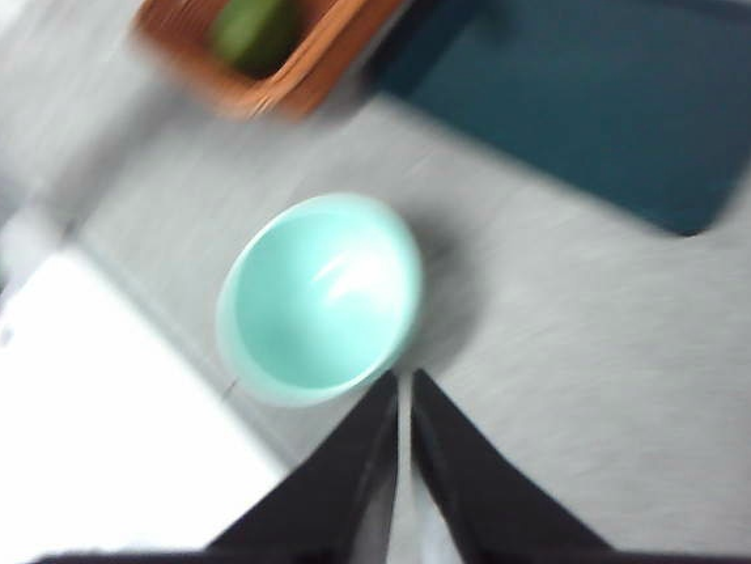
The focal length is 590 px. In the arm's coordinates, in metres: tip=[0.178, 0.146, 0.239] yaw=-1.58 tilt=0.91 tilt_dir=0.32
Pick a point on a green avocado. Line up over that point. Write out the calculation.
Green avocado: at (255, 33)
Going straight down, the gripper lands at: (560, 487)
Error right in the picture: about -0.193 m
Error up in the picture: about 0.335 m
Picture right, in the arm's axes = (cos(yaw), sin(yaw)) = (cos(-1.58), sin(-1.58)) = (-0.009, -1.000)
Picture up, in the arm's axes = (-sin(yaw), cos(yaw)) = (1.000, -0.009)
Move = error right * picture right + error up * picture up = -0.193 * (-0.009, -1.000) + 0.335 * (1.000, -0.009) = (0.337, 0.190) m
New position = tip + move = (0.178, 0.146) + (0.337, 0.190) = (0.515, 0.336) m
Distance to move = sqrt(0.337^2 + 0.190^2) = 0.387 m
Lined up before the move (within 0.02 m)? 0.387 >= 0.02, so no
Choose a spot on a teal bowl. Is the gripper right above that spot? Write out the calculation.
Teal bowl: at (319, 296)
Going straight down, the gripper lands at: (560, 487)
Error right in the picture: about -0.142 m
Error up in the picture: about 0.120 m
Picture right, in the arm's axes = (cos(yaw), sin(yaw)) = (cos(-1.58), sin(-1.58)) = (-0.009, -1.000)
Picture up, in the arm's axes = (-sin(yaw), cos(yaw)) = (1.000, -0.009)
Move = error right * picture right + error up * picture up = -0.142 * (-0.009, -1.000) + 0.120 * (1.000, -0.009) = (0.121, 0.141) m
New position = tip + move = (0.178, 0.146) + (0.121, 0.141) = (0.299, 0.287) m
Distance to move = sqrt(0.121^2 + 0.141^2) = 0.186 m
Lined up (within 0.02 m)? 0.186 >= 0.02, so no
